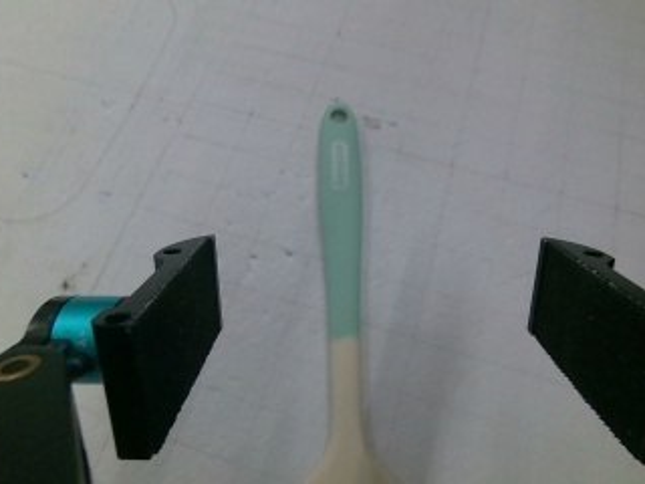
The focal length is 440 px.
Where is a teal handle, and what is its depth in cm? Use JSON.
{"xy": [339, 166], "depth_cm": 19.5}
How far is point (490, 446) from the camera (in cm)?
15.2
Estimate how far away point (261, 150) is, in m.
0.198
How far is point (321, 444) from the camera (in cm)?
15.2
